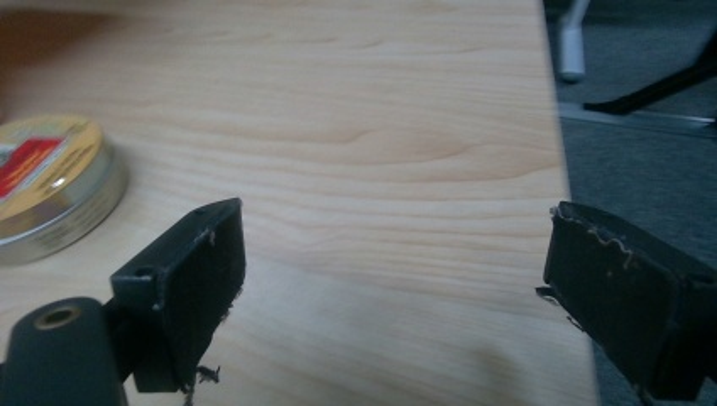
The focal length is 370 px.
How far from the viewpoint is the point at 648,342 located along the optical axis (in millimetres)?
65

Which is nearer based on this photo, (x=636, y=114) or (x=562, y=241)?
(x=562, y=241)

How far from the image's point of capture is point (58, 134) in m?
0.160

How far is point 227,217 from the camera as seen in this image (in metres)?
0.084

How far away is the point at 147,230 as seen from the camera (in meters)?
0.154

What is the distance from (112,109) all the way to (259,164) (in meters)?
0.112

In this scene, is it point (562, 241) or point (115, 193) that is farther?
point (115, 193)

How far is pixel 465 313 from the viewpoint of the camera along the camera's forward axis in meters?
0.123

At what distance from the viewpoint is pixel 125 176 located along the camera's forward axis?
0.173 meters

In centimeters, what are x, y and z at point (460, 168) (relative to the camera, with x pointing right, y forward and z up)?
(4.7, 16.9, 1.6)

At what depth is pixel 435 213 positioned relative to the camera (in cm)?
15.2

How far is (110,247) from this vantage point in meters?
0.149

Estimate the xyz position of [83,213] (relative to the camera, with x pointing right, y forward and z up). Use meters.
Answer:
(-0.112, 0.149, -0.005)

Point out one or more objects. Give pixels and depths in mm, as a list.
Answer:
- tin (53, 188): 139 mm

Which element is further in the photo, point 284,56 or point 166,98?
point 284,56

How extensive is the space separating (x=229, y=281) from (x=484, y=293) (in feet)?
0.284

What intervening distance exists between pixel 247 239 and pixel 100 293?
0.056 m

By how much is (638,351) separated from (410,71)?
7.59 inches
